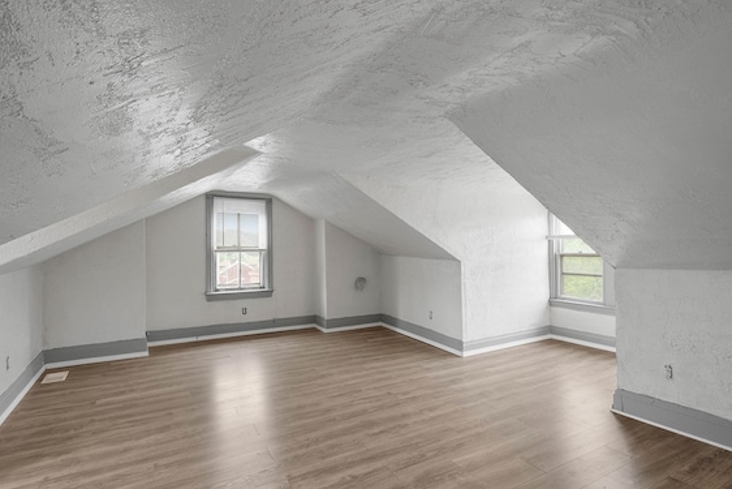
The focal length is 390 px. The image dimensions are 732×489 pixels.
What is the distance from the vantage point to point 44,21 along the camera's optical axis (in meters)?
0.53

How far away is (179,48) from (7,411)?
4112 mm

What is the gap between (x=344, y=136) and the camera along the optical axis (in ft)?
9.02

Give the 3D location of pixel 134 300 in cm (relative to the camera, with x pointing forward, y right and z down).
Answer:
(486, -294, 71)

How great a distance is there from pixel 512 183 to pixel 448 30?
339 cm

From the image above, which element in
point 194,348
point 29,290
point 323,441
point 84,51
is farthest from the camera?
point 194,348

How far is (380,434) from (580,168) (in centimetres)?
228

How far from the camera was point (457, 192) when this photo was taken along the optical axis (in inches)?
188

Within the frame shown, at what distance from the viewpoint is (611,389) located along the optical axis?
3.78m

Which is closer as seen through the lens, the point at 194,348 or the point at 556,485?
the point at 556,485

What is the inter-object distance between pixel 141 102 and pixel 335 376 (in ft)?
12.3

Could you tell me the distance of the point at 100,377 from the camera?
4158 millimetres

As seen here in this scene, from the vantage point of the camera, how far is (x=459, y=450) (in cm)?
270

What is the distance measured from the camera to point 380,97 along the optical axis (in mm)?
2031

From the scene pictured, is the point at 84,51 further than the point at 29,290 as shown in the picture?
No

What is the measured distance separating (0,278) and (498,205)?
5.25m

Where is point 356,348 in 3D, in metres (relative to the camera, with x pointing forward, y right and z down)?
(5.32, -0.14, 1.42)

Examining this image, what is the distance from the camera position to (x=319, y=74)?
4.89 feet

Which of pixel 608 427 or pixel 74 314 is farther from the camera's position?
pixel 74 314

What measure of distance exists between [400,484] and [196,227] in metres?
4.76

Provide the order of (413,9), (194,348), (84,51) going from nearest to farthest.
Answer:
1. (84,51)
2. (413,9)
3. (194,348)

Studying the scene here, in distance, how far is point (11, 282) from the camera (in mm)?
3397

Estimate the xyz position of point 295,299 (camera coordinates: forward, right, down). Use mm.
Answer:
(6560, -1211, 925)
